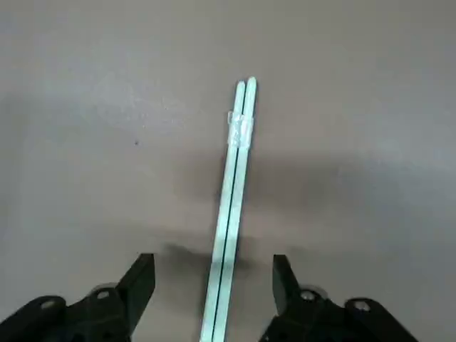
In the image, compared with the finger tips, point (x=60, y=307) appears lower.
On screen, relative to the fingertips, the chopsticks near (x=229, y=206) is higher.
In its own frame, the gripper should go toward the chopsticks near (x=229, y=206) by 0.008 meters right and 0.028 meters up.
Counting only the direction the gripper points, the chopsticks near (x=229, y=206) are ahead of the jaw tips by 0.021 meters.
